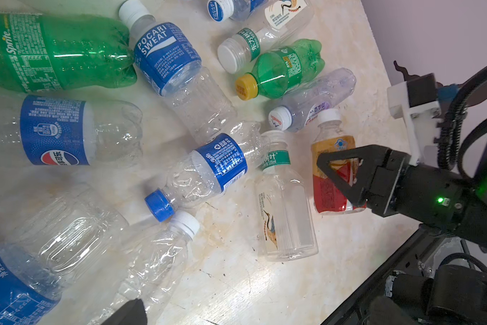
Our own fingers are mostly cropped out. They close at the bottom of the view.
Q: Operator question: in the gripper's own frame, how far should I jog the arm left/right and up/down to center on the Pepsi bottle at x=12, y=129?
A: 19.2 cm left, 3.3 cm up
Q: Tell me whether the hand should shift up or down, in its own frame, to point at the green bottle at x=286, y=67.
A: up
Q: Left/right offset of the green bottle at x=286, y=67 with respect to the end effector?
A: 4.7 cm right
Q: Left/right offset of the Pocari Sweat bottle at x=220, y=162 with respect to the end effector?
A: 3.7 cm left
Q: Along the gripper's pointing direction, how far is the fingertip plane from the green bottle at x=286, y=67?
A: 30.1 cm
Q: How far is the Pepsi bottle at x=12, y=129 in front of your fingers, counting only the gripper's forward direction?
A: 12.7 cm
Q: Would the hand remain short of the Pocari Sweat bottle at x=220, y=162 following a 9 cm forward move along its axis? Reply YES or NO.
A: YES
